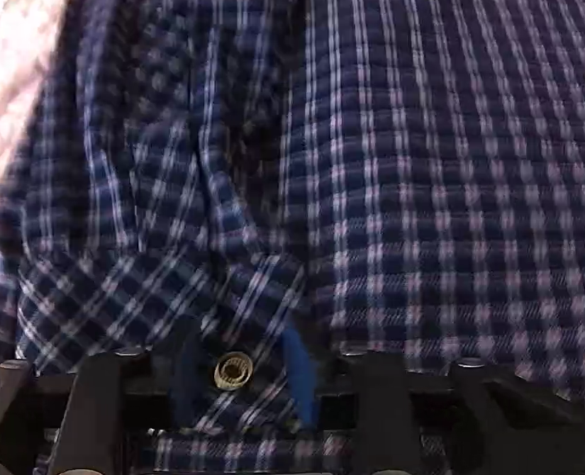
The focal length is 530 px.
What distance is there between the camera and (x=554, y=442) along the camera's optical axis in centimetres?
6.6

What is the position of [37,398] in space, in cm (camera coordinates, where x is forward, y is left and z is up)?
(8.2, 4.5, -2.9)

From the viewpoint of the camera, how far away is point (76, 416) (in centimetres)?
7.4

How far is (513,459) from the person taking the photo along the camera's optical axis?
6.4cm

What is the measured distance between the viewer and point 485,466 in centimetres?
6.3

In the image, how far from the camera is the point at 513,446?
67 millimetres

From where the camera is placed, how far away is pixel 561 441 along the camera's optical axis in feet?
0.217

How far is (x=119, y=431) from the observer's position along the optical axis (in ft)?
0.232

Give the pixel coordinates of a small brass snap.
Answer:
(231, 371)

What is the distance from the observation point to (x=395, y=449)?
0.069m

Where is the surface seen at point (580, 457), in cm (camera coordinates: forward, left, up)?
(6.2, -4.1, -3.0)
